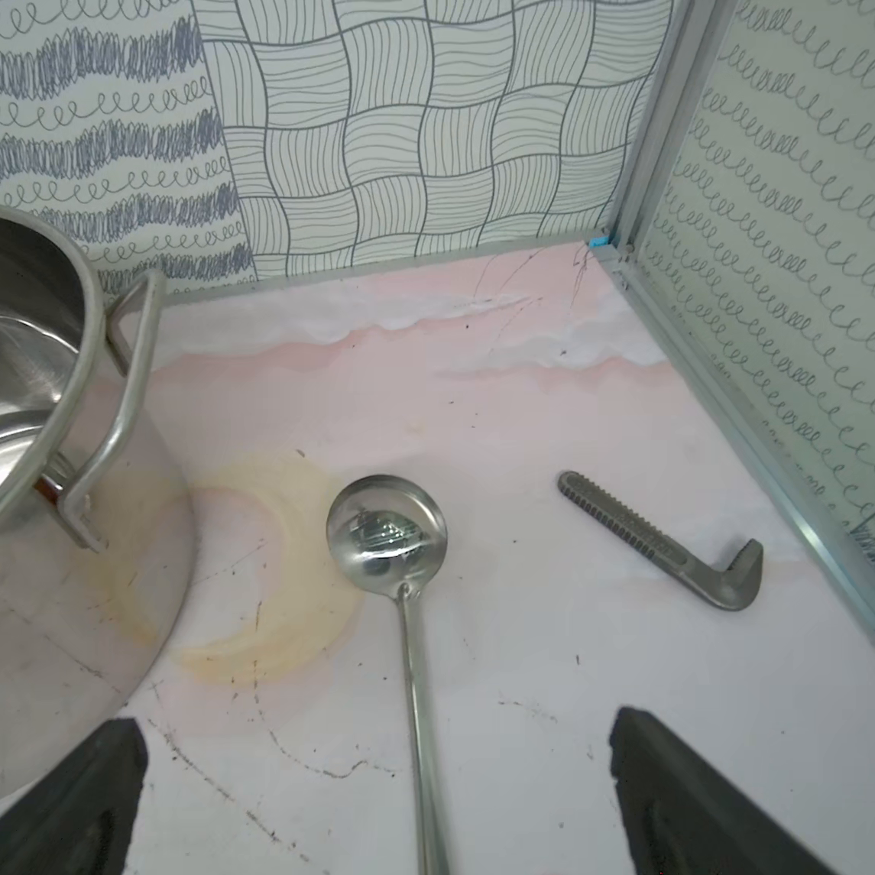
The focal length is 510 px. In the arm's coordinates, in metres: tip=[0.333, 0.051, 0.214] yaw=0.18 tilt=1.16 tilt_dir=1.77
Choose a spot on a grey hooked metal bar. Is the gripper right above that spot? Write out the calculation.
Grey hooked metal bar: pixel (668, 546)
Where the gripper would land: (389, 841)
Offset right in the image ≈ 0.175 m
Offset up in the image ≈ 0.139 m
Image right, in the arm's axes = (cos(yaw), sin(yaw)) = (cos(0.18), sin(0.18)) = (0.984, 0.179)
Image up, in the arm's axes = (-sin(yaw), cos(yaw)) = (-0.179, 0.984)
Move = offset right × image right + offset up × image up = 0.175 × (0.984, 0.179) + 0.139 × (-0.179, 0.984) = (0.147, 0.168) m
Target = tip + move = (0.333, 0.051) + (0.147, 0.168) = (0.480, 0.219) m
Length of the move = √(0.147² + 0.168²) = 0.223 m
Lined up (within 0.02 m)? 0.223 ≥ 0.02, so no
